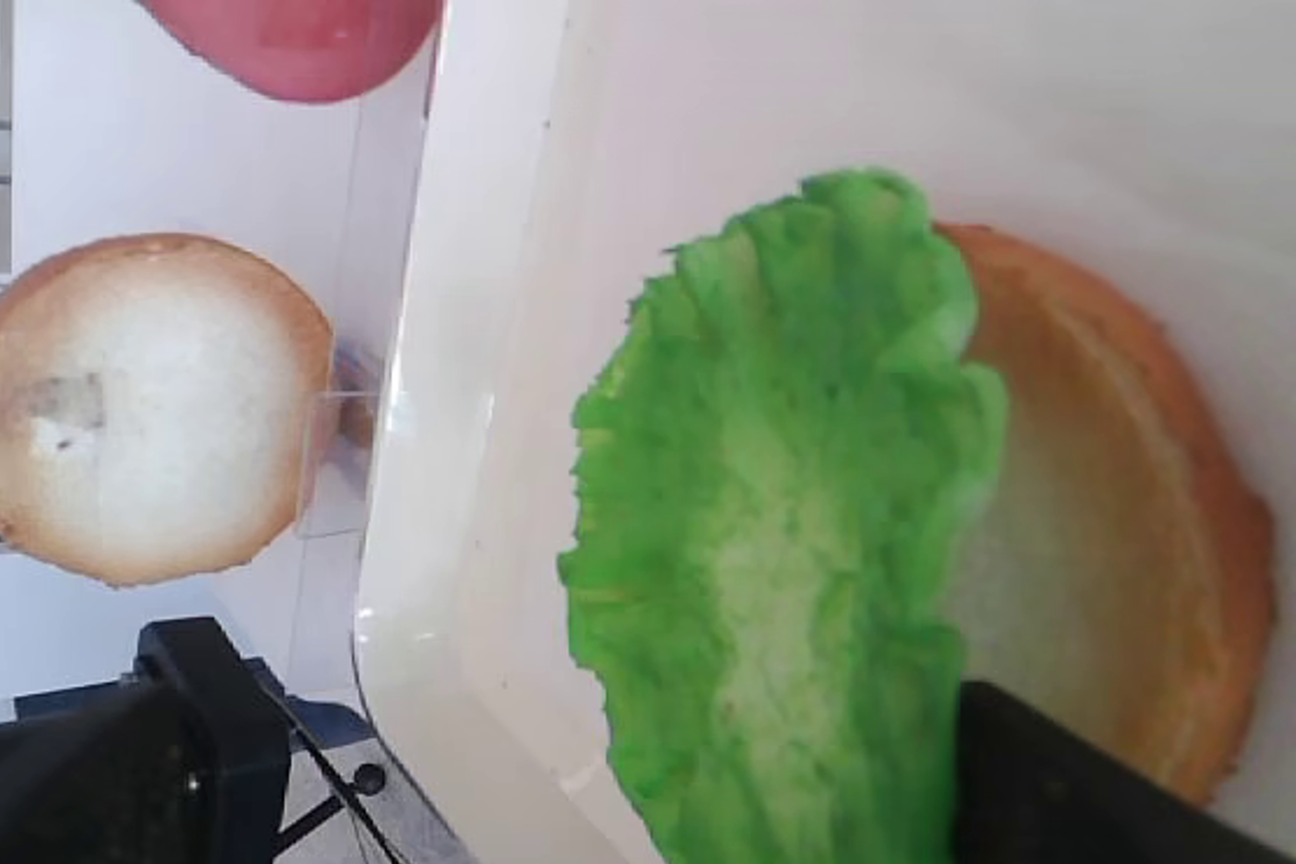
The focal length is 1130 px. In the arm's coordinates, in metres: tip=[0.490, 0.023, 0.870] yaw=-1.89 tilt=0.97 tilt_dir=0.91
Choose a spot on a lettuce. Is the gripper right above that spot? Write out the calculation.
Lettuce: pixel (791, 432)
Spot straight below the gripper: (653, 734)
Offset right in the image ~ 0.013 m
Offset up in the image ~ 0.035 m
Image right, in the arm's axes = (cos(yaw), sin(yaw)) = (cos(-1.89), sin(-1.89)) = (-0.314, -0.949)
Image up, in the arm's axes = (-sin(yaw), cos(yaw)) = (0.949, -0.314)
Move = offset right * image right + offset up * image up = 0.013 * (-0.314, -0.949) + 0.035 * (0.949, -0.314) = (0.029, -0.023) m
Goal = tip + move = (0.490, 0.023) + (0.029, -0.023) = (0.519, 0.000) m
Distance to move = sqrt(0.029**2 + (-0.023)**2) = 0.037 m
Lined up (within 0.02 m)? 0.037 >= 0.02, so no
